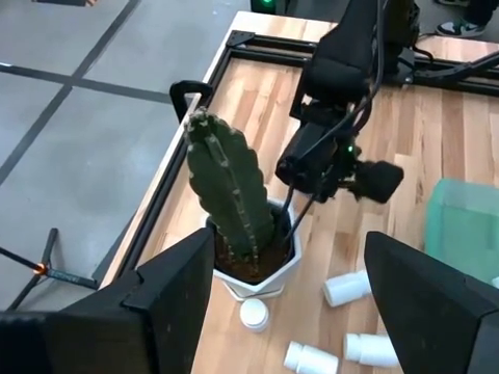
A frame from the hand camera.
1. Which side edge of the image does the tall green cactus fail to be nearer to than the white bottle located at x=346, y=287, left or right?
right
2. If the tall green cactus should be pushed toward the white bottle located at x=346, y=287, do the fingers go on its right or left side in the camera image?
left
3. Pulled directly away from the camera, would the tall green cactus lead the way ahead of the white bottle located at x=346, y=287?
no
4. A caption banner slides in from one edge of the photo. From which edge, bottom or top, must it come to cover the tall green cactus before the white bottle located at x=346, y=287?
top
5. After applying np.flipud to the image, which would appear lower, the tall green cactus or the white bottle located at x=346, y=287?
the tall green cactus
